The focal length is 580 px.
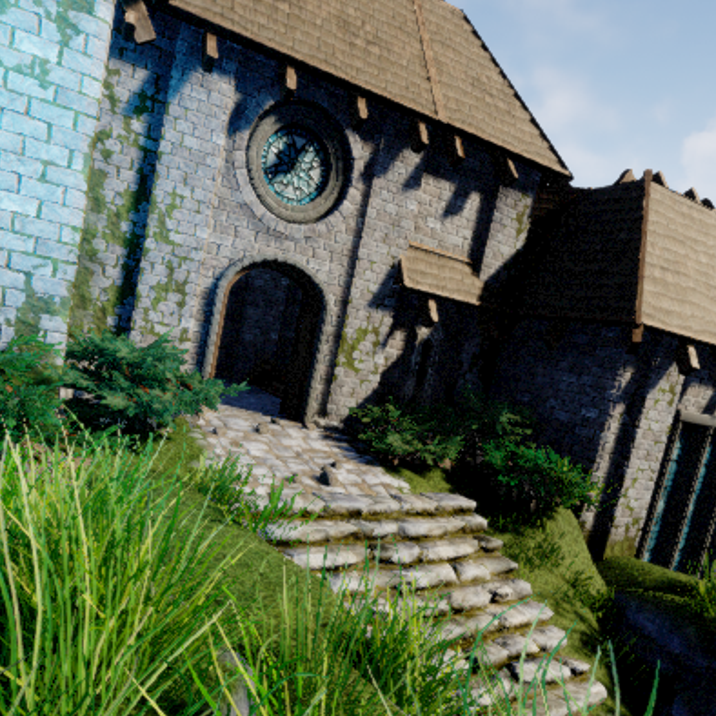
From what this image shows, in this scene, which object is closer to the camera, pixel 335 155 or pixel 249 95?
pixel 249 95

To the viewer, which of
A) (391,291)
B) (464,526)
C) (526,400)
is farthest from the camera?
(526,400)

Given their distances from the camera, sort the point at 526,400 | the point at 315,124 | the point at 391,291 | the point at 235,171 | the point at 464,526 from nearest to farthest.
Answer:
the point at 464,526
the point at 235,171
the point at 315,124
the point at 391,291
the point at 526,400

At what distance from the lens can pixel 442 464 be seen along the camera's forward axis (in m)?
9.91

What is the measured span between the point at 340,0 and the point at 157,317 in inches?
266

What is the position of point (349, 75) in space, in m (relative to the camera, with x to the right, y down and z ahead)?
(-0.20, -4.73, 10.33)

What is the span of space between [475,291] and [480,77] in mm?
4400

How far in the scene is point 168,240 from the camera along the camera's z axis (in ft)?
30.4

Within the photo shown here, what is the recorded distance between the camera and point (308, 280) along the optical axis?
1078cm

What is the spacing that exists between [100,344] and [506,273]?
8.75 meters

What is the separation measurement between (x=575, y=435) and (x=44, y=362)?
922 cm

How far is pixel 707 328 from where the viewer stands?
11.3 m

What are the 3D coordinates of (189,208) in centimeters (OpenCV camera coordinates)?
(-275, -238, 938)

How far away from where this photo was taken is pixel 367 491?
839 centimetres

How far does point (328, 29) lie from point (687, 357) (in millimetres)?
8464

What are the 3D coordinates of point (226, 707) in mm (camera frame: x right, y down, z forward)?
(-505, 1339, 2075)

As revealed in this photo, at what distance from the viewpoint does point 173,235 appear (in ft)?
30.5

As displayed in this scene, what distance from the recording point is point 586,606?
839cm

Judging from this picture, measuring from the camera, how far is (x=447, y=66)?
40.3ft

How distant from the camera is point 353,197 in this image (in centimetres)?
1093

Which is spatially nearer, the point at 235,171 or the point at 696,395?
the point at 235,171

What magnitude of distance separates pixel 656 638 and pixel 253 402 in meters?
8.13

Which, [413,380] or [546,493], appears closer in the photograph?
[546,493]
